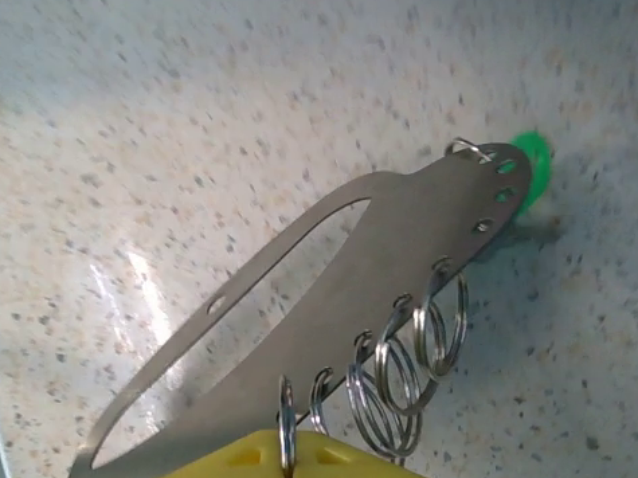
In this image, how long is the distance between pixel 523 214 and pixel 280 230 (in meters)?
0.081

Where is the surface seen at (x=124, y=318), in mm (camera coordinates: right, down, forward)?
(-72, 30, 189)

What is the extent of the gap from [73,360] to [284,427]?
135 millimetres

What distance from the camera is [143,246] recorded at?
194 millimetres

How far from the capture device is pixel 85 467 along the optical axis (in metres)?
0.174

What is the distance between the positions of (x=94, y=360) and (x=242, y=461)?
0.131m

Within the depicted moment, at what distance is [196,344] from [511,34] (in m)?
0.154

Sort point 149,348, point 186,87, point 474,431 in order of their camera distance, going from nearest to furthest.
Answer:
1. point 474,431
2. point 149,348
3. point 186,87

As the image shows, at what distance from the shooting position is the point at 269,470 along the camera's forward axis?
74 millimetres

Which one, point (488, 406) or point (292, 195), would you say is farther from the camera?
point (292, 195)

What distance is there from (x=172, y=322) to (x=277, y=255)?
4.5cm

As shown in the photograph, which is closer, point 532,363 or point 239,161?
point 532,363

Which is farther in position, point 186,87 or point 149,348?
point 186,87

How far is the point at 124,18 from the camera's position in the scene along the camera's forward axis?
0.219 m

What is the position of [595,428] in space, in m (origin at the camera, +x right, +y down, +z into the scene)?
(0.082, 0.056, 0.158)

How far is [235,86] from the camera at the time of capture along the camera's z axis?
0.203 meters

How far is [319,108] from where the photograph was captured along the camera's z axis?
19.5 centimetres

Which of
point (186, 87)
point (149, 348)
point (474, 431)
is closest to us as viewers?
point (474, 431)

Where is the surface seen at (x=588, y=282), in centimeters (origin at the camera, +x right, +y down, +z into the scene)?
(8.3, 1.4, 16.7)

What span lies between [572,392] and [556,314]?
24 mm

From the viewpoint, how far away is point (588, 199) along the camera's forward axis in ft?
0.568

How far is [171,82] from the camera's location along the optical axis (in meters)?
0.208

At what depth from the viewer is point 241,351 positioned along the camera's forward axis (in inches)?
7.06
